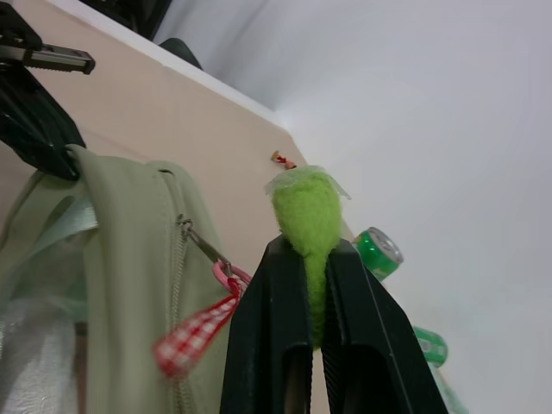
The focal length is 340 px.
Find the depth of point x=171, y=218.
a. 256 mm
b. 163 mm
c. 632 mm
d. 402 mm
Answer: b
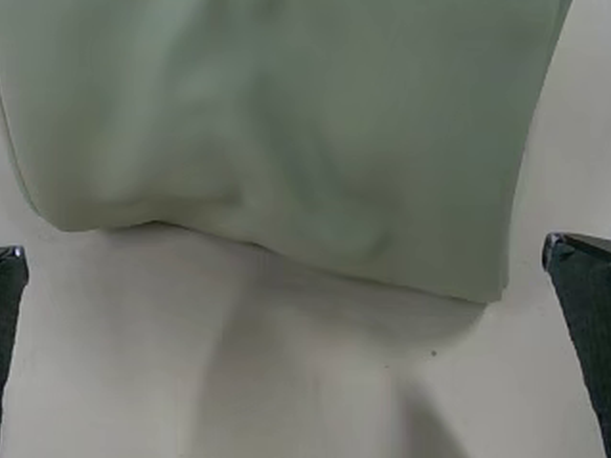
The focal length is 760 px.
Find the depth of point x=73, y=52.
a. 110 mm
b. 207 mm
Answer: a
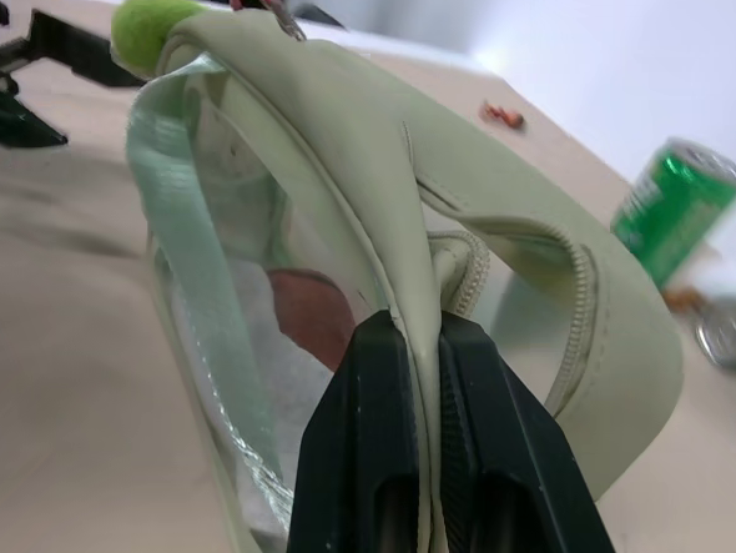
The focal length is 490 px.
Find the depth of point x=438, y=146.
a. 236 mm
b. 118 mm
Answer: b
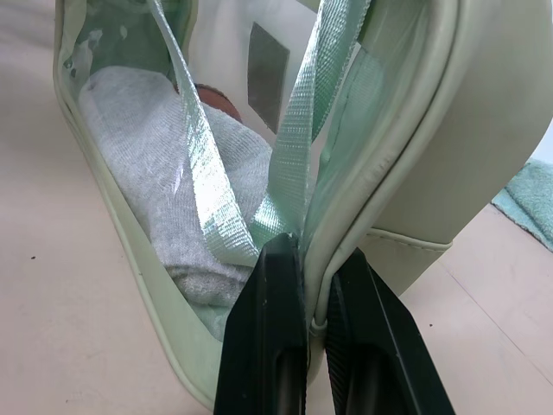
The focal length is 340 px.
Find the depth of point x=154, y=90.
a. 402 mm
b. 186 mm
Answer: b
